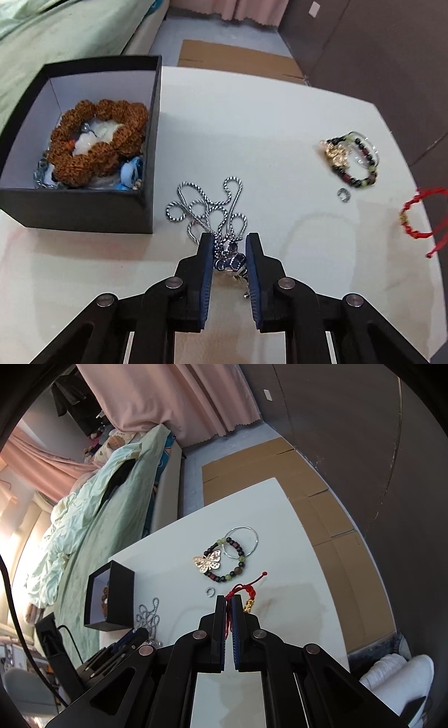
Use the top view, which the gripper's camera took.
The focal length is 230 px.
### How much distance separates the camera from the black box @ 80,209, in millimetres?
It's roughly 98 millimetres from the lens.

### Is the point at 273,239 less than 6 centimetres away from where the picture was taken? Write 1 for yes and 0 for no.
0

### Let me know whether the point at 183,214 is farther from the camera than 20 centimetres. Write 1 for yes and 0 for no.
0

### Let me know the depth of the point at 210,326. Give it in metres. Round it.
It's 0.12 metres away.

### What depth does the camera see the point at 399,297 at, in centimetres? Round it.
14 centimetres or so.

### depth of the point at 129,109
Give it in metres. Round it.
0.15 metres, roughly.

